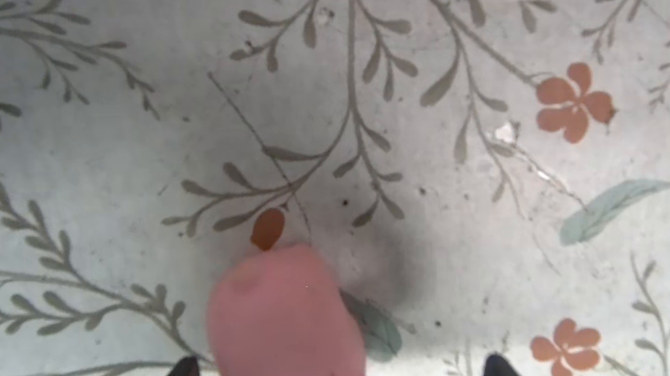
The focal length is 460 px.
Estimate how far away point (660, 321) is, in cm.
12.4
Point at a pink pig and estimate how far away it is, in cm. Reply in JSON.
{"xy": [282, 330], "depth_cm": 9.1}
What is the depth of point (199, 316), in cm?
11.6
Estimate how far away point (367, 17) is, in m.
0.102
